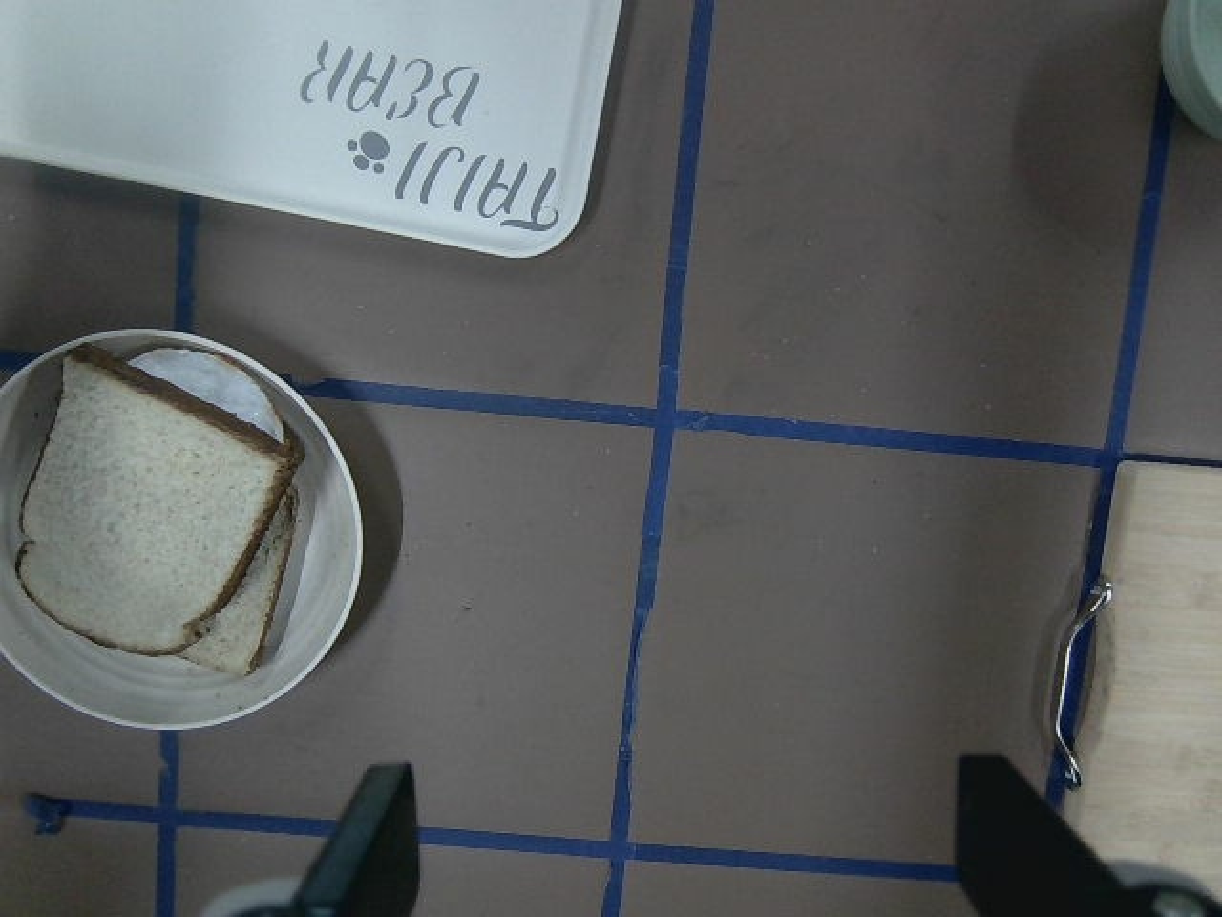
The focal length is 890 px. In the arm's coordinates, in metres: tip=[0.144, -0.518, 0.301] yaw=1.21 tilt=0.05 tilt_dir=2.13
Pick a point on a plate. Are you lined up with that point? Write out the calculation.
Plate: pixel (149, 692)
Going straight down, the gripper lands at: (621, 530)
Offset right in the picture ≈ -0.244 m
Offset up in the picture ≈ -0.076 m
Picture right, in the arm's axes = (cos(yaw), sin(yaw)) = (cos(1.21), sin(1.21)) = (0.353, 0.936)
Picture up, in the arm's axes = (-sin(yaw), cos(yaw)) = (-0.936, 0.353)
Move = offset right × picture right + offset up × picture up = -0.244 × (0.353, 0.936) + (-0.076) × (-0.936, 0.353) = (-0.015, -0.255) m
New position = tip + move = (0.144, -0.518) + (-0.015, -0.255) = (0.129, -0.773) m
Length of the move = √((-0.015)² + (-0.255)²) = 0.255 m
Lined up (within 0.02 m)? 0.255 ≥ 0.02, so no
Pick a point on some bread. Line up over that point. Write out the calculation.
Bread: pixel (155, 491)
Going straight down, the gripper lands at: (621, 530)
Offset right in the picture ≈ -0.217 m
Offset up in the picture ≈ 0.031 m
Picture right, in the arm's axes = (cos(yaw), sin(yaw)) = (cos(1.21), sin(1.21)) = (0.353, 0.936)
Picture up, in the arm's axes = (-sin(yaw), cos(yaw)) = (-0.936, 0.353)
Move = offset right × picture right + offset up × picture up = -0.217 × (0.353, 0.936) + 0.031 × (-0.936, 0.353) = (-0.106, -0.192) m
New position = tip + move = (0.144, -0.518) + (-0.106, -0.192) = (0.038, -0.710) m
Length of the move = √((-0.106)² + (-0.192)²) = 0.219 m
Lined up to begin with (within 0.02 m)? 0.219 ≥ 0.02, so no
